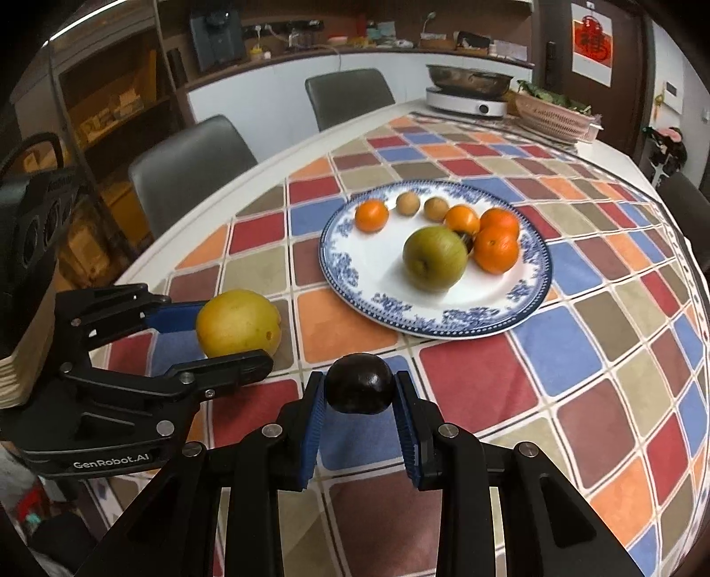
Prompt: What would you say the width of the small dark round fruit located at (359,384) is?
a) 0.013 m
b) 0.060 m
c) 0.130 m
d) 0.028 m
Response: d)

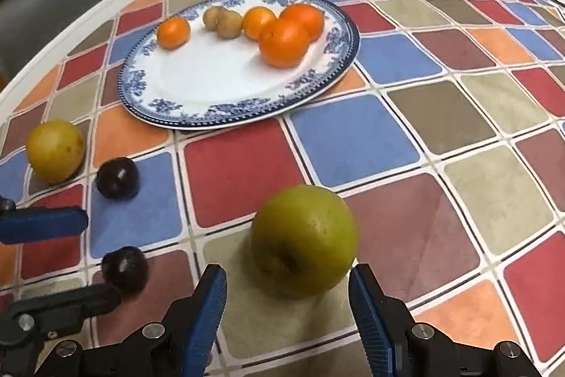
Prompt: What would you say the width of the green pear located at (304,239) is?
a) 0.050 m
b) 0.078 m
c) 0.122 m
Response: a)

